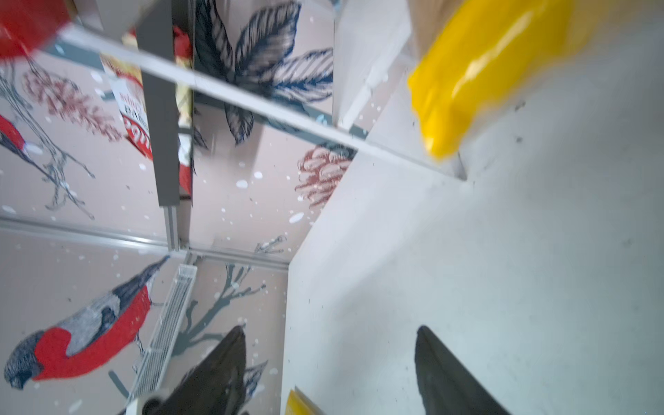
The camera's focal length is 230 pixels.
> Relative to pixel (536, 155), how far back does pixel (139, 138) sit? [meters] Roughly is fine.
0.22
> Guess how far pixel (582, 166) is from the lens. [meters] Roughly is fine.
0.17
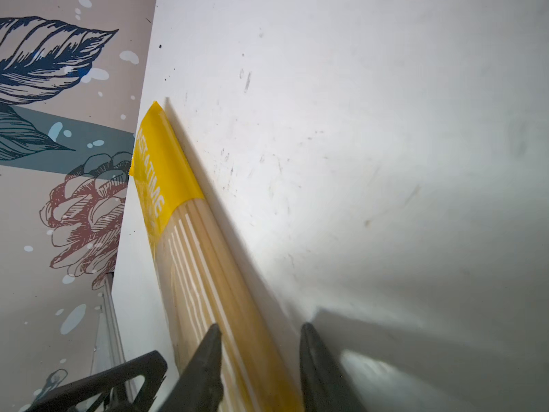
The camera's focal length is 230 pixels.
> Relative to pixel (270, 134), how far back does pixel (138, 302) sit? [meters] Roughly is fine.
0.16
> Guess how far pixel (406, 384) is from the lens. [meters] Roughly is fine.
0.07
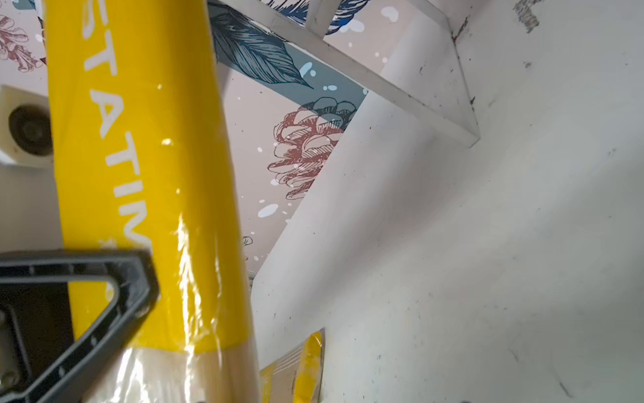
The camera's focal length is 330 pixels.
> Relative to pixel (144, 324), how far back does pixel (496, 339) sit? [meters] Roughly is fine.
0.09
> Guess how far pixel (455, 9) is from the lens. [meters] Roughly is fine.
0.39
